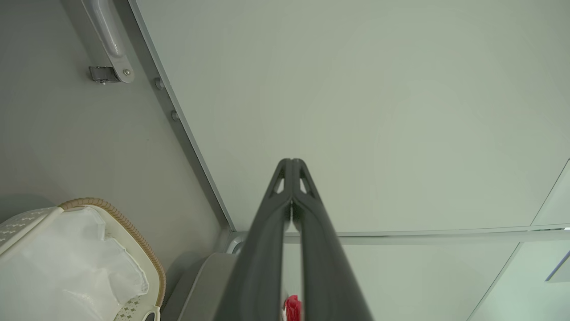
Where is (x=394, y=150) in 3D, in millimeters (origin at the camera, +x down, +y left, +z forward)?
(-5, -318, 628)

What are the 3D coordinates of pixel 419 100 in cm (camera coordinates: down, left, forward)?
(-13.1, -33.5, 53.6)

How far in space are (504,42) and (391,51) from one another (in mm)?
227

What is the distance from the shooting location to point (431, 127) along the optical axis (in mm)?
567

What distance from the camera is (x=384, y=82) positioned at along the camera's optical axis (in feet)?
1.744

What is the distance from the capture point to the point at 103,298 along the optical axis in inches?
15.69

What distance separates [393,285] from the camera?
963 mm

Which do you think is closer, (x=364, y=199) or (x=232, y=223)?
(x=364, y=199)

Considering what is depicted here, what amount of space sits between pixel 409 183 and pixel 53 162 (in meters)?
0.887

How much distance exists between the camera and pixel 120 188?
52.2cm

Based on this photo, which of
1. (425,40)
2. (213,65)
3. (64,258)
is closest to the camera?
(64,258)

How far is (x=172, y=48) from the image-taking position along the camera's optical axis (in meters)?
0.564

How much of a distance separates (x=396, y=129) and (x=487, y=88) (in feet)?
0.707

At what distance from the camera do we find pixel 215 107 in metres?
0.640

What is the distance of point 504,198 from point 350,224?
0.489 metres

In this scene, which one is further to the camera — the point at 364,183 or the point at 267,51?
the point at 364,183

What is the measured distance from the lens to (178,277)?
0.675 metres

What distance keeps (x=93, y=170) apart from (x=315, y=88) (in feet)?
1.829

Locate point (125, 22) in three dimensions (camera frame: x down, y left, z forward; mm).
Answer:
(-351, 432, 560)

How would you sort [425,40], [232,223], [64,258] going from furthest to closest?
[232,223]
[425,40]
[64,258]

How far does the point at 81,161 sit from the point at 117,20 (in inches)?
14.59

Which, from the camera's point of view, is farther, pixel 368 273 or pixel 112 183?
pixel 368 273

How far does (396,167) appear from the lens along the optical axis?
0.657 metres
